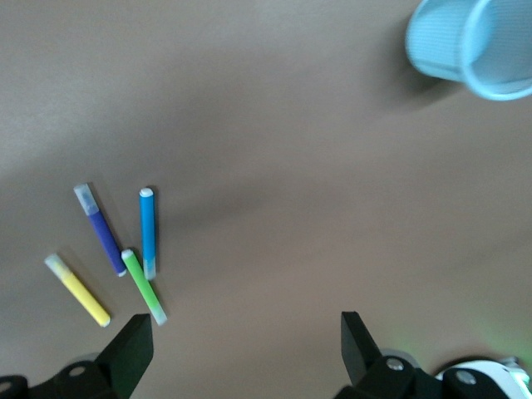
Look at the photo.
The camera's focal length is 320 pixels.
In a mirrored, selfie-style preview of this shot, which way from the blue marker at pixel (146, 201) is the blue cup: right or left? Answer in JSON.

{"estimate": "left"}

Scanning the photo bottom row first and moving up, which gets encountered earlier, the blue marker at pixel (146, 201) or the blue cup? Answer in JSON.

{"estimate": "the blue marker"}

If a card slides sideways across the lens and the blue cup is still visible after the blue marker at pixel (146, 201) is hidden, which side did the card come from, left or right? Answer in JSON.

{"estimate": "left"}

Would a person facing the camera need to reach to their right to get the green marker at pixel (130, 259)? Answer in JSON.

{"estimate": "yes"}

